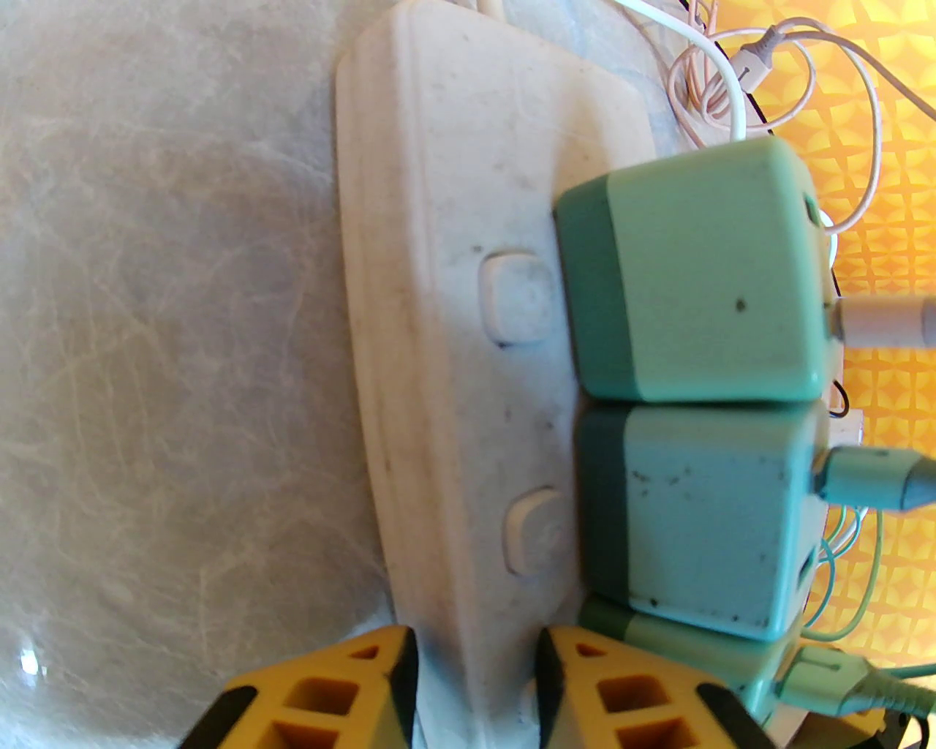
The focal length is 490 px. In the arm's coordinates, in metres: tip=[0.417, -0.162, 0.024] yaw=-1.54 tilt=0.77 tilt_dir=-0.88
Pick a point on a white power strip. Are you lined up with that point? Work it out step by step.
White power strip: at (469, 121)
Spot straight below the gripper: (437, 617)
Gap right in the picture ~ -0.006 m (as if seen from straight overhead; perspective puts the point's pixel right of the landing spot)
Gap up in the picture ~ 0.092 m
Picture right, in the arm's axes = (cos(yaw), sin(yaw)) = (cos(-1.54), sin(-1.54)) = (0.031, -1.000)
Picture up, in the arm's axes = (-sin(yaw), cos(yaw)) = (1.000, 0.031)
Move = gap right * picture right + gap up * picture up = -0.006 * (0.031, -1.000) + 0.092 * (1.000, 0.031) = (0.092, 0.009) m
Goal = tip + move = (0.417, -0.162) + (0.092, 0.009) = (0.509, -0.153) m
Length of the move = sqrt(0.092**2 + 0.009**2) = 0.092 m
Lined up (within 0.02 m)? 0.092 >= 0.02, so no
